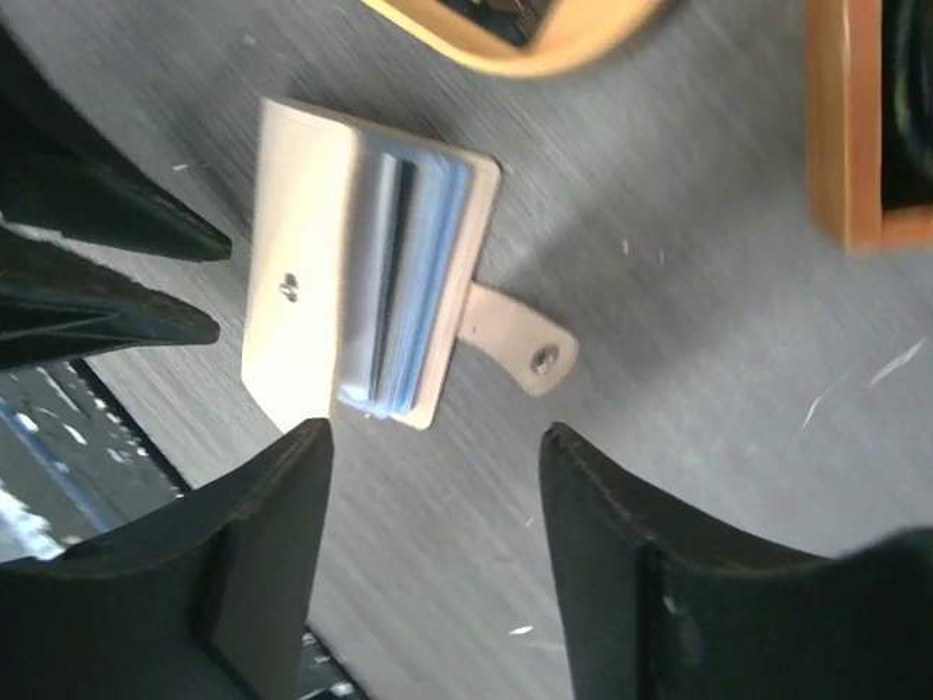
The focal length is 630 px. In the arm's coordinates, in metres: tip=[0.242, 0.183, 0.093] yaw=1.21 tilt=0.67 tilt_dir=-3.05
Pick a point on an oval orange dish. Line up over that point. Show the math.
Oval orange dish: pixel (458, 43)
Spot straight below the gripper: (509, 347)
Error right in the picture ≈ -0.007 m
Error up in the picture ≈ 0.092 m
Picture right, in the arm's axes = (cos(yaw), sin(yaw)) = (cos(1.21), sin(1.21)) = (0.353, 0.936)
Picture up, in the arm's axes = (-sin(yaw), cos(yaw)) = (-0.936, 0.353)
Move = error right * picture right + error up * picture up = -0.007 * (0.353, 0.936) + 0.092 * (-0.936, 0.353) = (-0.089, 0.026) m
Target = tip + move = (0.242, 0.183) + (-0.089, 0.026) = (0.153, 0.209) m
Length of the move = sqrt((-0.089)^2 + 0.026^2) = 0.093 m
Lined up already (within 0.02 m)? 0.093 >= 0.02, so no
